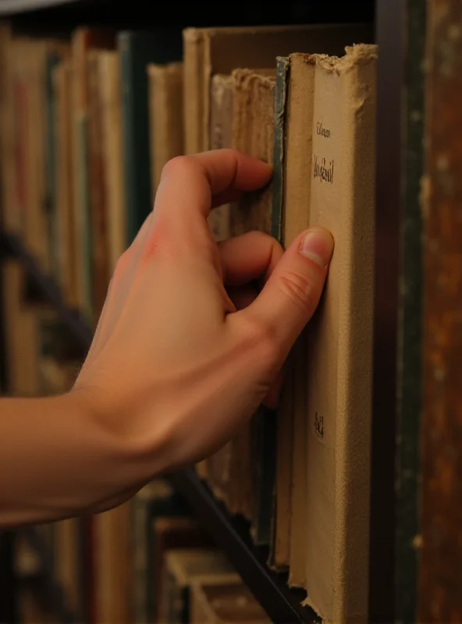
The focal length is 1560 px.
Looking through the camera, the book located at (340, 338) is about 21 inches away.
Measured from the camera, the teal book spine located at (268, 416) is 24 inches away.
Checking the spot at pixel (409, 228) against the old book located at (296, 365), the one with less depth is the spot at pixel (409, 228).
